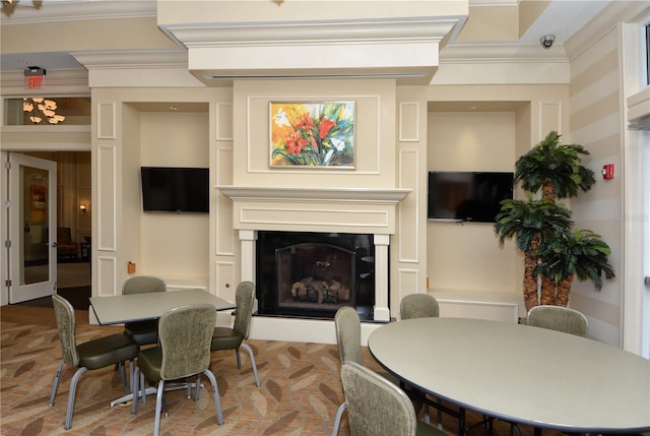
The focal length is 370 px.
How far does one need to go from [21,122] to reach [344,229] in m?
5.34

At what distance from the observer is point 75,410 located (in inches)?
112

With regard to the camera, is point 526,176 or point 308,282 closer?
point 526,176

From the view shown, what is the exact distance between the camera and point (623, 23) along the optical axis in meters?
3.33

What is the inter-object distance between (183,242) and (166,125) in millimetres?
1753

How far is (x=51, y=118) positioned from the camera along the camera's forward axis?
18.3ft

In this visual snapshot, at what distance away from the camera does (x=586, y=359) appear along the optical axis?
6.57 ft

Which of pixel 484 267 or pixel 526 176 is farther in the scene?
pixel 484 267

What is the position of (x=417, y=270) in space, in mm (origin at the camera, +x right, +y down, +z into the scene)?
(1168, 664, 4637)

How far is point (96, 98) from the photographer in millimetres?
4949

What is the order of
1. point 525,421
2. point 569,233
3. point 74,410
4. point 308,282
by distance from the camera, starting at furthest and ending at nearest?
point 308,282 → point 569,233 → point 74,410 → point 525,421

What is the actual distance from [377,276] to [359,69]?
240 centimetres

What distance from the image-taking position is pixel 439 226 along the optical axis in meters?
5.13

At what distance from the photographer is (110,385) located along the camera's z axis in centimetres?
325

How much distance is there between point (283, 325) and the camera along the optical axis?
450 cm

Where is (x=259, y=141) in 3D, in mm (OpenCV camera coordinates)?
(-808, -939, 4547)

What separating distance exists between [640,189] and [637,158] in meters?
0.28

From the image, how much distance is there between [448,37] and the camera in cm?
397

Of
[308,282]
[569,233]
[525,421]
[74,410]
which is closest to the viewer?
[525,421]

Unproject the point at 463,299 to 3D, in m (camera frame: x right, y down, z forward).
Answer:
(1.75, 1.03, 4.65)

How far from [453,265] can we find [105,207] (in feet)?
15.9

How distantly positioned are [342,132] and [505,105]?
216 centimetres

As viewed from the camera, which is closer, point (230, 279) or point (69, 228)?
point (230, 279)
